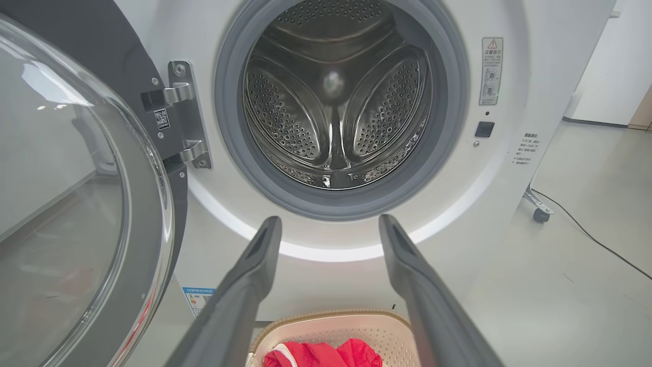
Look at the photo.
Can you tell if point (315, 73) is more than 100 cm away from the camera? Nope
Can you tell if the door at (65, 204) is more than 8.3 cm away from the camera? Yep
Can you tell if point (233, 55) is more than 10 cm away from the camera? Yep
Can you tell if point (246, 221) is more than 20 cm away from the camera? Yep
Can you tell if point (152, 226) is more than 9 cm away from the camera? Yep
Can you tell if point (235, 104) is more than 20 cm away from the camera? Yep
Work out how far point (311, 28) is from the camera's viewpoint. Roughly 52.8 cm from the viewpoint.
